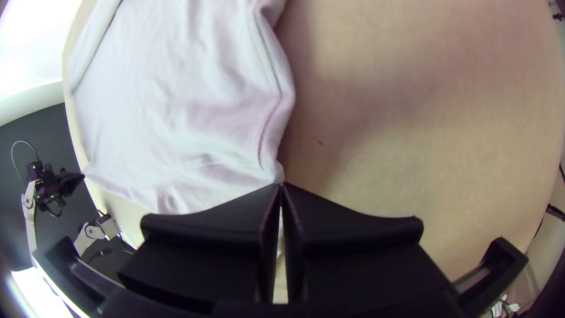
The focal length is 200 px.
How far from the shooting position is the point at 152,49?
164 mm

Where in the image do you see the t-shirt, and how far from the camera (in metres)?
[195,129], 0.156 metres

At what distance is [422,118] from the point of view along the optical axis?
0.345ft

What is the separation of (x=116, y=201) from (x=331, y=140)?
1.658 ft

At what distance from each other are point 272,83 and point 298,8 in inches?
2.14

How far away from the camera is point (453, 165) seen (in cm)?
10.3

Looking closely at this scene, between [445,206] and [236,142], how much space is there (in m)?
0.17

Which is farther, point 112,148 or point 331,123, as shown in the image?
point 112,148

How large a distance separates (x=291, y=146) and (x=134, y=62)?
20.7 cm

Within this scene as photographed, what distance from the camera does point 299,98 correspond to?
0.13 meters

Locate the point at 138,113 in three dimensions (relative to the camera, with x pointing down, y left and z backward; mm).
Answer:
(-24, 165, -191)

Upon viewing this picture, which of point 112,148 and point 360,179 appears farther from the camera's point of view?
point 112,148

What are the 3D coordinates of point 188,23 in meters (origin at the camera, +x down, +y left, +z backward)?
(-0.093, 0.078, -0.138)

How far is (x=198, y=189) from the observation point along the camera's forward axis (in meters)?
0.17

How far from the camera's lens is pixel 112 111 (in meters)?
0.23

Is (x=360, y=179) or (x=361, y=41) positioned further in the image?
(x=360, y=179)

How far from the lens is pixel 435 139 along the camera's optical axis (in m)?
0.10

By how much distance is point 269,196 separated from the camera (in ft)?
0.26
